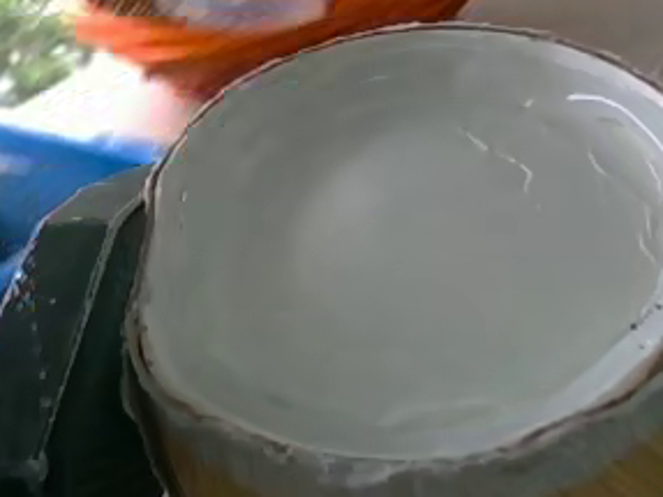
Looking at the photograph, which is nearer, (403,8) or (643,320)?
(643,320)

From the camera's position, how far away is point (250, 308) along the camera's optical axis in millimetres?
73

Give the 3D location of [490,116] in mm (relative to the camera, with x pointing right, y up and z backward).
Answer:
(15, 12, -84)

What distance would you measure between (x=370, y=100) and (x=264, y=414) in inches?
1.36

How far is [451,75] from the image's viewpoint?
0.087 metres

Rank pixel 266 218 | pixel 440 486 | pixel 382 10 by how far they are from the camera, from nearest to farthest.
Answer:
pixel 440 486, pixel 266 218, pixel 382 10

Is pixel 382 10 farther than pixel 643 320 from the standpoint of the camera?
Yes

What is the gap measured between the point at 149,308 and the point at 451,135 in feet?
0.104

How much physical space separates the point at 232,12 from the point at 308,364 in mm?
446

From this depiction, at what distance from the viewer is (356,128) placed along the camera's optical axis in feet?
0.279

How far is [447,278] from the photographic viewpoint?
0.242ft

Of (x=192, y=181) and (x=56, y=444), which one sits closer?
(x=56, y=444)

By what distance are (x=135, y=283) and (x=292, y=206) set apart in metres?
0.015

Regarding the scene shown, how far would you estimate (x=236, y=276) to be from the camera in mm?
75

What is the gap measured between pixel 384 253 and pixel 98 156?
32.0 centimetres

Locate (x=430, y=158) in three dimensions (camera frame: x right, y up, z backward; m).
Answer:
(0.009, 0.008, -0.082)

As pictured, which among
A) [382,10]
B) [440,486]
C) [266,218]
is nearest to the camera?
[440,486]

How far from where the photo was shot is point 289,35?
486 millimetres

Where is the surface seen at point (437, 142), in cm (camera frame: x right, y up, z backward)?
(1.0, 1.0, -8.3)

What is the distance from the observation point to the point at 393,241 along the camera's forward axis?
7.7 cm

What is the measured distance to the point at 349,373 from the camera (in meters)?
0.069

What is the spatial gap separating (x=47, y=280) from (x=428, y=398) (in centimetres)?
3.1

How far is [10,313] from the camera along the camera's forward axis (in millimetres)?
69
